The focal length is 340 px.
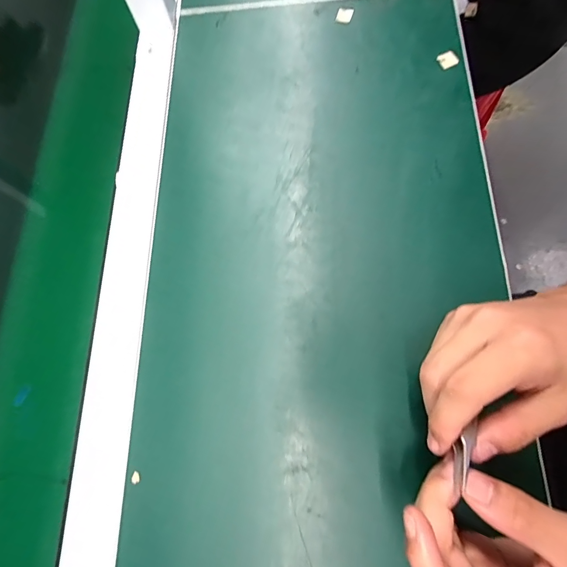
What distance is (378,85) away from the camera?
354 millimetres

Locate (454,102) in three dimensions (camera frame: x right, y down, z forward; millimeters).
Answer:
(160, -171, 338)

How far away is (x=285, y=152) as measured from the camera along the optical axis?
12.89 inches

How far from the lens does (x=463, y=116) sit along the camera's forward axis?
1.088 ft

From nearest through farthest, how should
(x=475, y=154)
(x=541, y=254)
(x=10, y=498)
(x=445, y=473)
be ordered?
(x=445, y=473) → (x=10, y=498) → (x=475, y=154) → (x=541, y=254)

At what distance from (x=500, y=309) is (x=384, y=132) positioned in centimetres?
20.3

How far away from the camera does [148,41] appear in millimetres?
372

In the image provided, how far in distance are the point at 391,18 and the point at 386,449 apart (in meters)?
0.417

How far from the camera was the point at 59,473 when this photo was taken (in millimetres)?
259

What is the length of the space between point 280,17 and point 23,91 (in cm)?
96.9

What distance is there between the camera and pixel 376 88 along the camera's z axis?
35.4 centimetres

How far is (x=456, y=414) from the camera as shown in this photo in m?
0.193

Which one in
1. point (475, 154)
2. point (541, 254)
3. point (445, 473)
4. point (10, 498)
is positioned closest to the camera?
point (445, 473)

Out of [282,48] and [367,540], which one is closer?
[367,540]

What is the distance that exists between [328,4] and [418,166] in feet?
0.716

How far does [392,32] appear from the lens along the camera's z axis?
366mm

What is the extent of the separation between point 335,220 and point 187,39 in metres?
0.273

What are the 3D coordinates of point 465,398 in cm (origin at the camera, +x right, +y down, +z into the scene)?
(9.8, 6.2, 19.0)

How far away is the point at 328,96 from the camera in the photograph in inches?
13.76

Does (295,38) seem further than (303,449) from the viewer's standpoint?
Yes

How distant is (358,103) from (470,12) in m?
0.383

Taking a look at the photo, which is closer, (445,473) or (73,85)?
(445,473)

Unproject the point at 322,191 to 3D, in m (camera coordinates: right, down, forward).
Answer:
(0.034, -0.083, 0.316)
